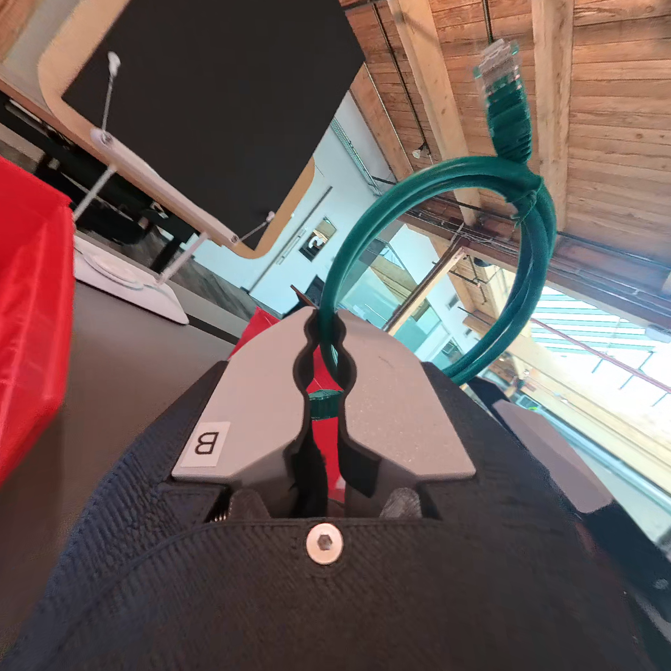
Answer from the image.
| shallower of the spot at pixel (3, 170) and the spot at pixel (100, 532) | the spot at pixel (100, 532) |
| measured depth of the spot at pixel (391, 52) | 3.419 meters |
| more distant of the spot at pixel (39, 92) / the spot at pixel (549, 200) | the spot at pixel (39, 92) |
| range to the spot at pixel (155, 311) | 0.445 meters |
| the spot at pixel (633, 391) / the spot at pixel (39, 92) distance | 7.459 meters |
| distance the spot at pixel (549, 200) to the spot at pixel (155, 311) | 0.479 meters |
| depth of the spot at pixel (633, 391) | 4.994 meters |
